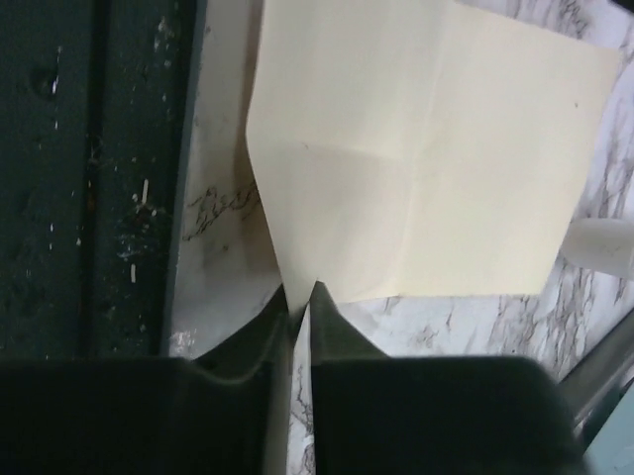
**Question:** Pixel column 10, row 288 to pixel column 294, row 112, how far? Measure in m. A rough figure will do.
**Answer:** ~0.11 meters

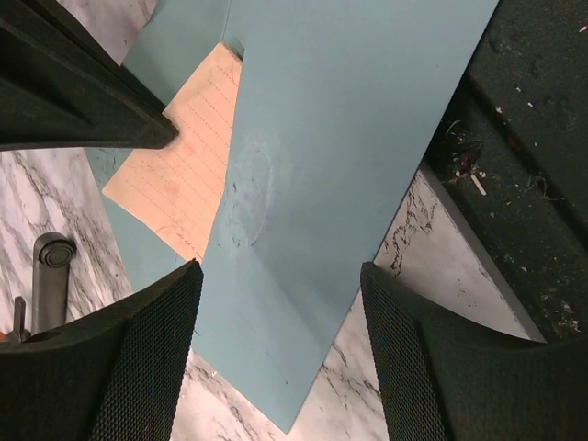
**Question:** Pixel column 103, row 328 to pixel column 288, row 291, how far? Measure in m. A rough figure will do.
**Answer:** ~0.10 meters

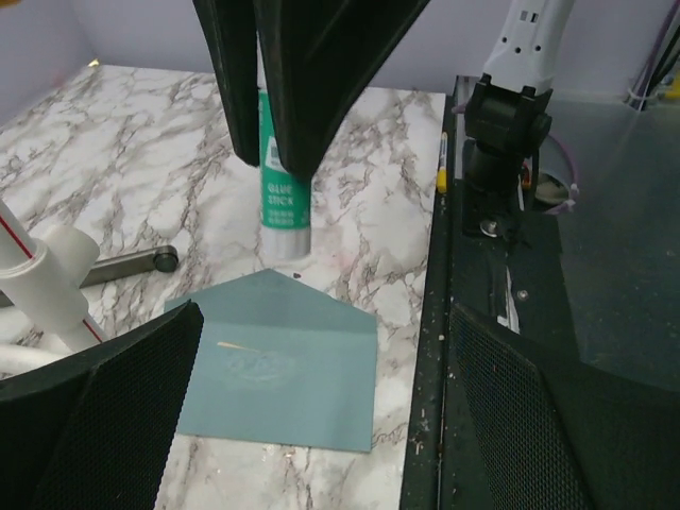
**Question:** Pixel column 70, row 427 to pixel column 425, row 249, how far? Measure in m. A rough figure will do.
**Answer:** ~0.44 meters

